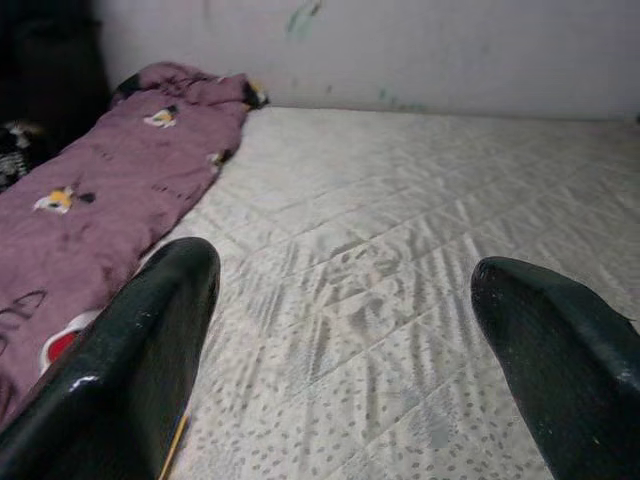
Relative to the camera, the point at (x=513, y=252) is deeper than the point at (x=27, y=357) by 0.230 m.
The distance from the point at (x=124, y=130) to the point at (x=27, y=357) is 0.755 m.
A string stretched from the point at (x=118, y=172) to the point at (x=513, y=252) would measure 0.849 m.
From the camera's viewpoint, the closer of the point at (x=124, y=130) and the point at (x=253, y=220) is the point at (x=253, y=220).
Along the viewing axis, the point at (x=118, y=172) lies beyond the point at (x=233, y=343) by 0.365 m.
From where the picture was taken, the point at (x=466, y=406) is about 0.475 m away.
